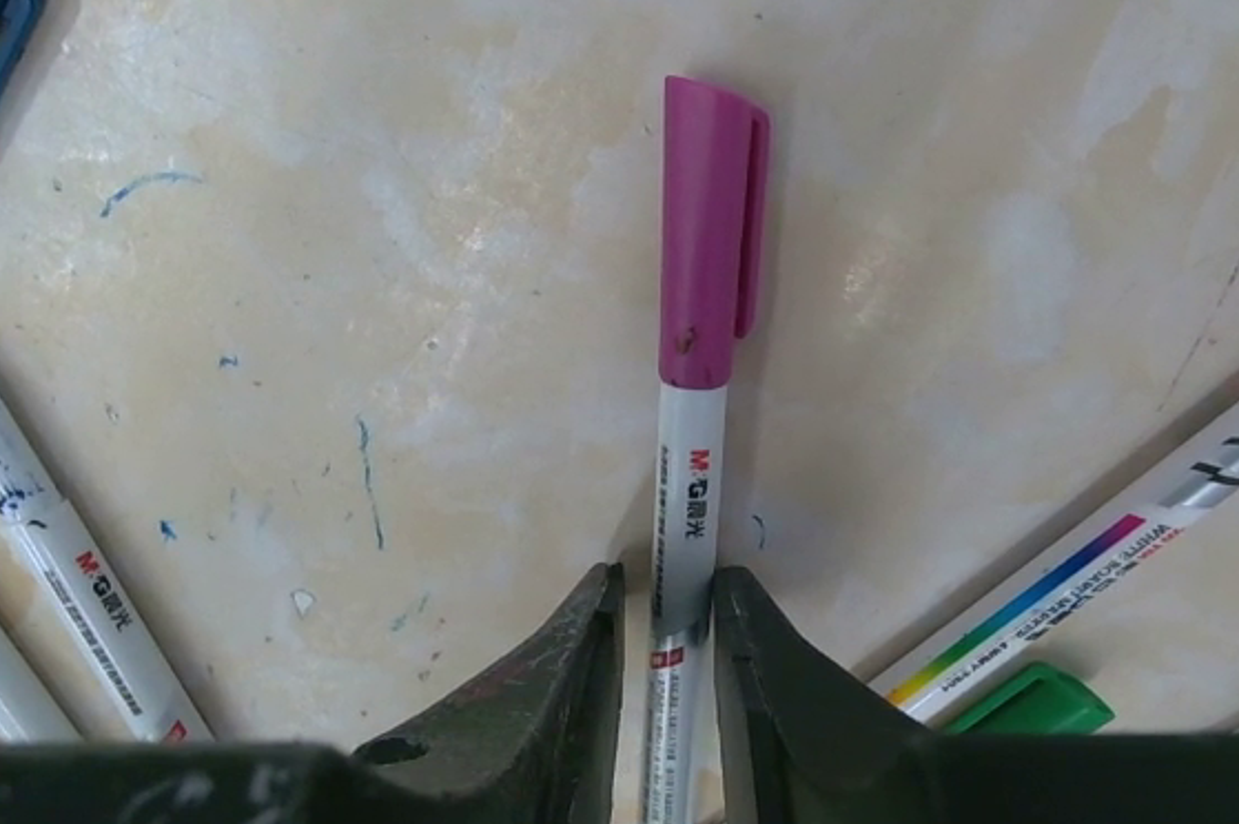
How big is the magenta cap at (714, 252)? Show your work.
Real size ≈ 4.1 cm
Edges: (711, 389), (718, 90)
Apparent size = √((718 − 711)² + (389 − 90)²) = 299 px
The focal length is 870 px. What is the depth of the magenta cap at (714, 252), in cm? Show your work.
Depth = focal length × real size / apparent size = 870 × 4.1 / 299 = 11.9 cm
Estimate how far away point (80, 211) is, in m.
0.13
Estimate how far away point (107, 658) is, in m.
0.15
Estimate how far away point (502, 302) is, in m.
0.13
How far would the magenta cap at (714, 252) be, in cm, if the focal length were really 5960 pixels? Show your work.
Depth = focal length × real size / apparent size = 5960 × 4.1 / 299 = 81.7 cm
